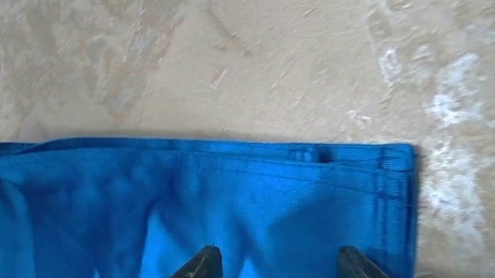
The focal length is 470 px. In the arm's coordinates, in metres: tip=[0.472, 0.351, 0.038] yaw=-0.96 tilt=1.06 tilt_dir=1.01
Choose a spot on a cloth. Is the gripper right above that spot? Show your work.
Cloth: at (102, 210)
Going straight down, the gripper lands at: (305, 252)
Gap right in the image ≈ -0.111 m
Gap up in the image ≈ 0.016 m
Image right, in the arm's axes = (cos(yaw), sin(yaw)) = (cos(-0.96), sin(-0.96)) = (0.574, -0.819)
Image up, in the arm's axes = (-sin(yaw), cos(yaw)) = (0.819, 0.574)
Move = gap right × image right + gap up × image up = -0.111 × (0.574, -0.819) + 0.016 × (0.819, 0.574) = (-0.051, 0.100) m
New position = tip + move = (0.472, 0.351) + (-0.051, 0.100) = (0.421, 0.451) m
Length of the move = √((-0.051)² + 0.100²) = 0.112 m
Lined up (within 0.02 m)? 0.112 ≥ 0.02, so no
